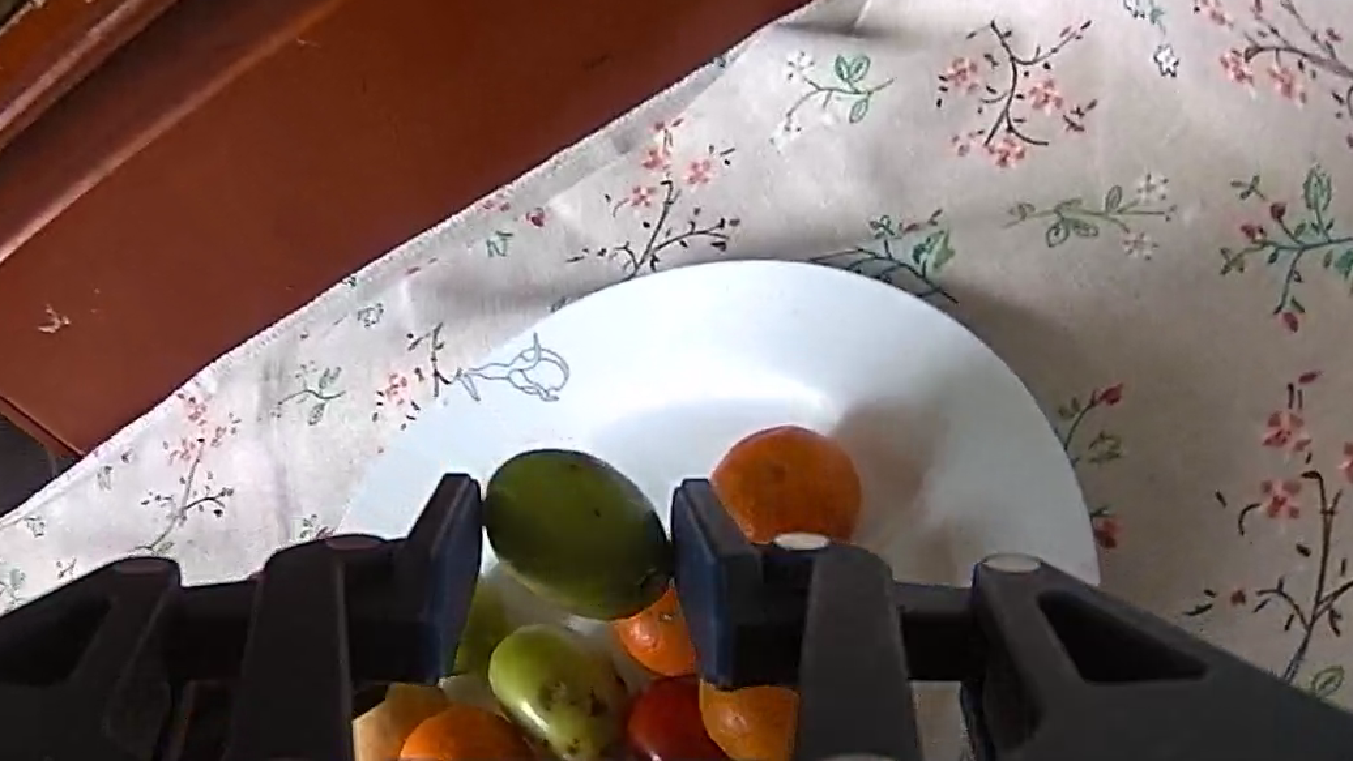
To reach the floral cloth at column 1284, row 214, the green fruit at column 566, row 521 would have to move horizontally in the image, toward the right.
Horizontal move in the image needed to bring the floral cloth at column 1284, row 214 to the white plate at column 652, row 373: left.
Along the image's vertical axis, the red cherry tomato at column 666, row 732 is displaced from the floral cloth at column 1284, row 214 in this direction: down.
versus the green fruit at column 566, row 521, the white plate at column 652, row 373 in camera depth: farther
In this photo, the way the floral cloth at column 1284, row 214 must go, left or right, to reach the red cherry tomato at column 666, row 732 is left.
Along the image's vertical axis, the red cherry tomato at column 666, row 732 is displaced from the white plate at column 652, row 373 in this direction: down.
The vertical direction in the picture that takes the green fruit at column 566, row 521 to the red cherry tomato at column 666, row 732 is down.
